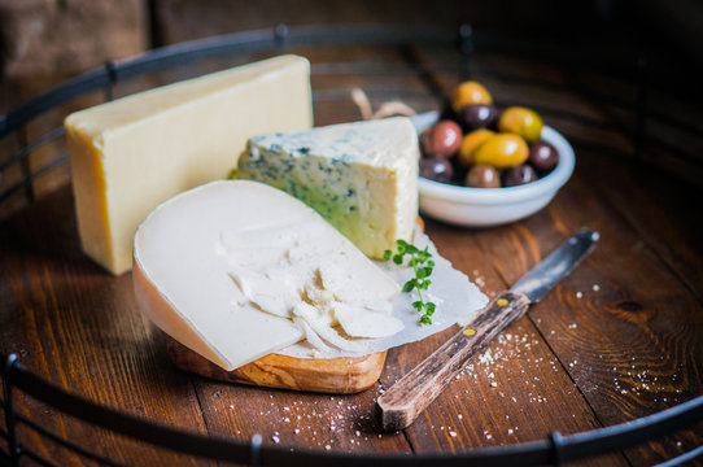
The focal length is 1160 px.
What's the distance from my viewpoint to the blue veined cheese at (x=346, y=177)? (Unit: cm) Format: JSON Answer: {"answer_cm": 71.6}
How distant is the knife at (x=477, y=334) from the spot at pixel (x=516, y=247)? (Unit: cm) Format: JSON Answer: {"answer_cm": 12.4}
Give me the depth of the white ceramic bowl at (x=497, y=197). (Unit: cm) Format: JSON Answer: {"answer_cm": 74.7}
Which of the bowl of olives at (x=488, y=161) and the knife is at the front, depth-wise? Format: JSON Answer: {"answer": "knife"}
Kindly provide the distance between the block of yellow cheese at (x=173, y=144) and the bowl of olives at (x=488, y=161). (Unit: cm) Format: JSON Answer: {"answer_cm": 20.6}
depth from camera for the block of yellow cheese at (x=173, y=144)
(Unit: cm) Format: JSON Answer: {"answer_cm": 73.6}
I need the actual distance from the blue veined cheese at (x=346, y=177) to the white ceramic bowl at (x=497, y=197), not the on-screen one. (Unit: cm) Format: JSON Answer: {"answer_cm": 10.3}
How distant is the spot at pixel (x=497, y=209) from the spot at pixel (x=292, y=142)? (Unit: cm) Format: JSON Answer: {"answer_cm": 14.2}
